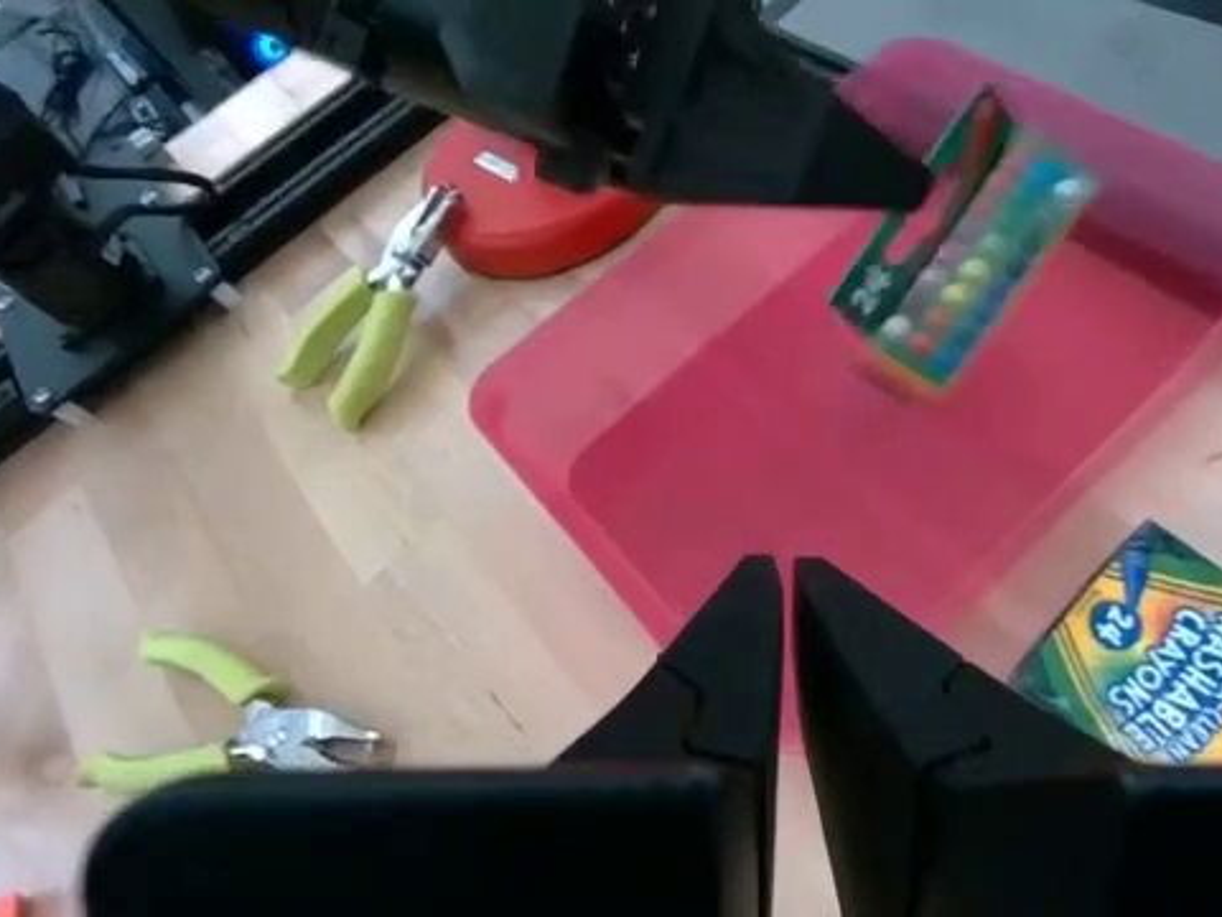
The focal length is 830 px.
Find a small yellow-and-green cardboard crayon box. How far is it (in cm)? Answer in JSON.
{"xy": [961, 243], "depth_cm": 22.2}
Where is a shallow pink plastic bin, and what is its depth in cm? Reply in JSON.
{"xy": [665, 447], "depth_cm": 36.5}
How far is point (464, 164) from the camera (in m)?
0.458
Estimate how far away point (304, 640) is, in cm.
36.4
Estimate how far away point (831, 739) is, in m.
0.086
